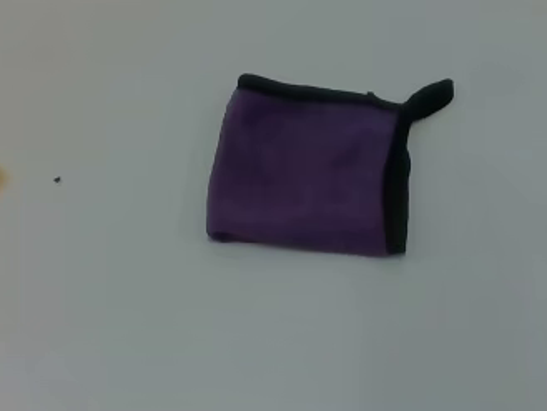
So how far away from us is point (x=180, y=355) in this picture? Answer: about 53.3 cm
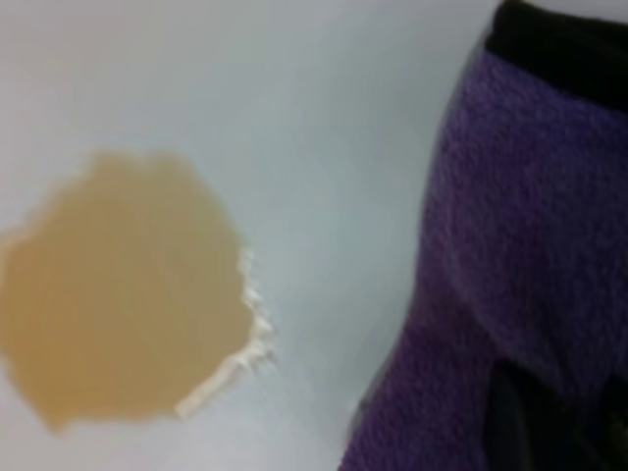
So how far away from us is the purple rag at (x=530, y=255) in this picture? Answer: about 11.8 cm
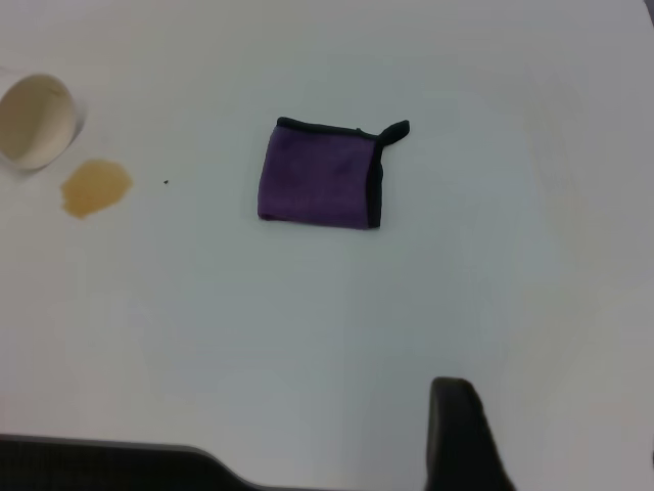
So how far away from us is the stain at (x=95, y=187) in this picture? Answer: about 59.3 cm
